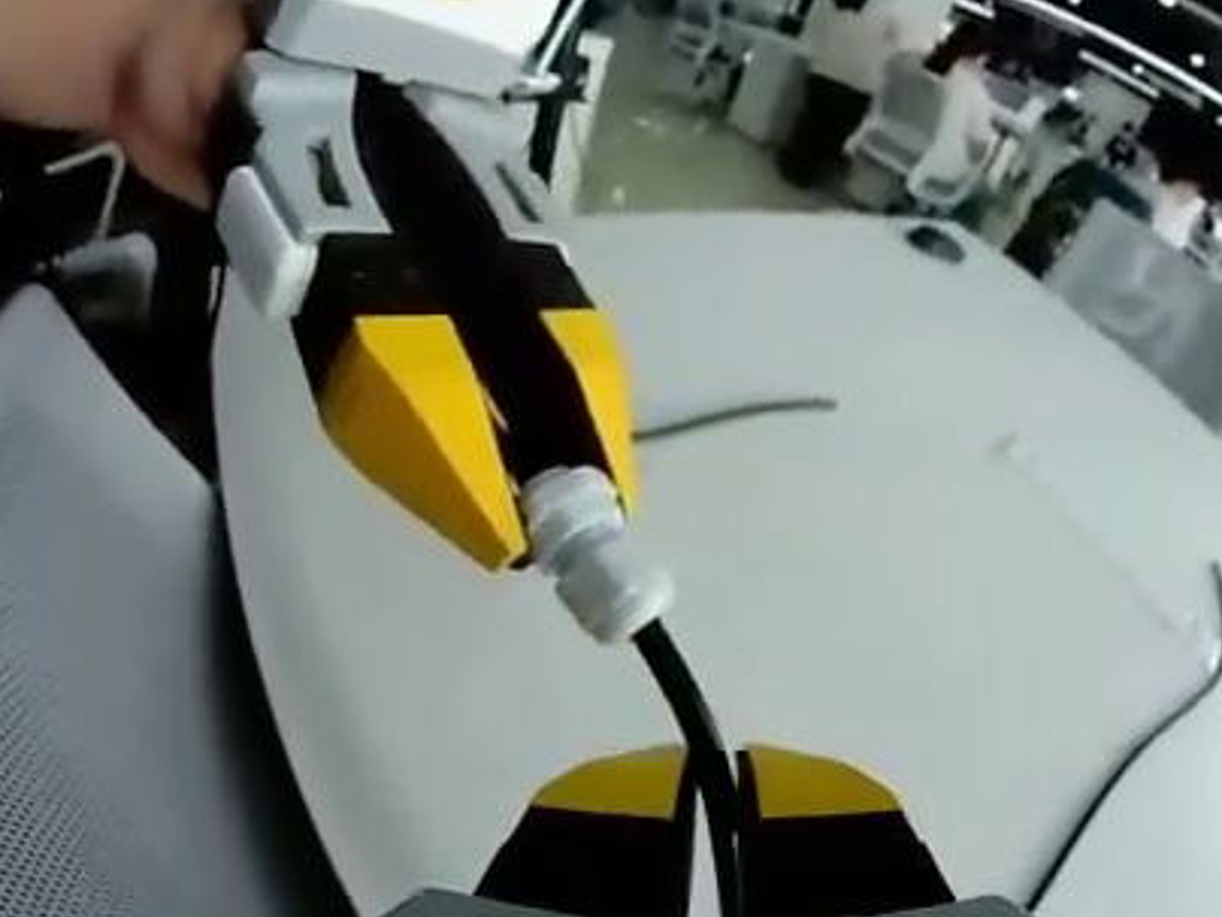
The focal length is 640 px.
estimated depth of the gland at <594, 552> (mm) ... 104
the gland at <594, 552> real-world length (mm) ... 31
